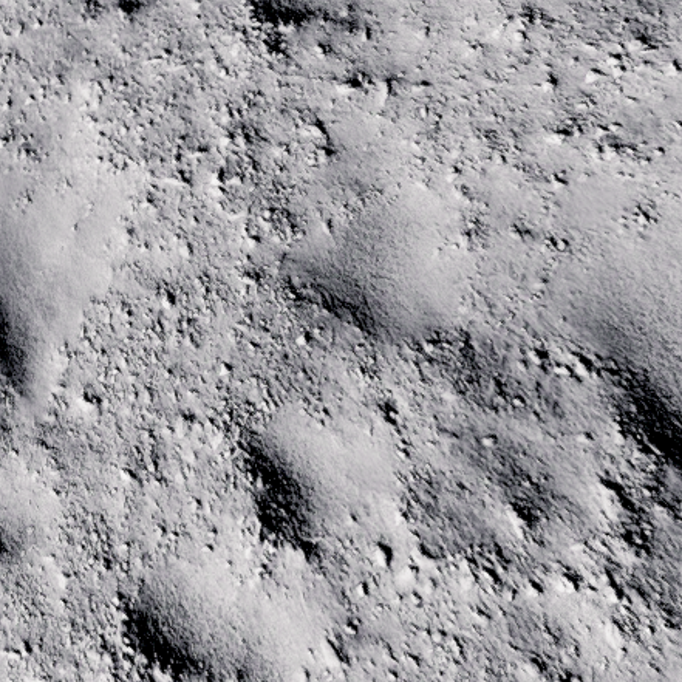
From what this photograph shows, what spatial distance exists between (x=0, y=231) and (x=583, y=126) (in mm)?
4093

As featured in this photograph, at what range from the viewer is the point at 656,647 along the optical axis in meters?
2.33

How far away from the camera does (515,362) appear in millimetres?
2693

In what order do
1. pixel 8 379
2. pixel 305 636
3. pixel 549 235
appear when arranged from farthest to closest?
pixel 8 379, pixel 549 235, pixel 305 636

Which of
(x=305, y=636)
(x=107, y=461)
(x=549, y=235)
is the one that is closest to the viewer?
(x=305, y=636)

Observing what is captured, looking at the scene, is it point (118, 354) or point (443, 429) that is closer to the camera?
point (443, 429)

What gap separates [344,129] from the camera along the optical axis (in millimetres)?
3176

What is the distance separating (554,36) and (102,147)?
10.3 feet

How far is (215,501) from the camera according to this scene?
280cm

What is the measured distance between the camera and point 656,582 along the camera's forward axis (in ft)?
7.80

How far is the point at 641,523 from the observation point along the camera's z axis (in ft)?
7.99

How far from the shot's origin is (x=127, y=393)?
3070 millimetres

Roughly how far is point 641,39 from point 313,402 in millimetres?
2769

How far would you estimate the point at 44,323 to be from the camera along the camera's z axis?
131 inches

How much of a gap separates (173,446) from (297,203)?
170 centimetres

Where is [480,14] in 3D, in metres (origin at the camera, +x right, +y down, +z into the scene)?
(0.87, -2.08, 3.18)

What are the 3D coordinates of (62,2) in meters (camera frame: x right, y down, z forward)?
(-2.42, -2.94, 3.94)

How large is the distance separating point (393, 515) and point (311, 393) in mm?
769

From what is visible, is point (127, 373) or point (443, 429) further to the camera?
point (127, 373)

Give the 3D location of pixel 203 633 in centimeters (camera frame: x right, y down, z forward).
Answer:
(-76, 158, 268)

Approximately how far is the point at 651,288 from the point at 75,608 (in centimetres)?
365

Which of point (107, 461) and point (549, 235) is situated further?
point (107, 461)

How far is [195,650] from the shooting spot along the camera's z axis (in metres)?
2.67
